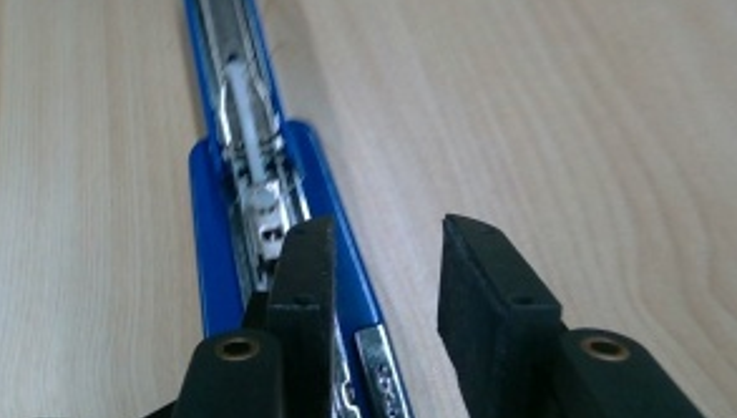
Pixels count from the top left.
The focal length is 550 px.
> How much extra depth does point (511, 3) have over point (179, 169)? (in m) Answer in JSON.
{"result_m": 0.046}
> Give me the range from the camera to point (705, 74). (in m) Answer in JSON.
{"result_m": 0.236}
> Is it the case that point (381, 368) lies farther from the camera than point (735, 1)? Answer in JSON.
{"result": false}
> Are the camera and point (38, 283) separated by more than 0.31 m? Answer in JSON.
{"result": false}
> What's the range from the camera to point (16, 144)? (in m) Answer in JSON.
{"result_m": 0.208}
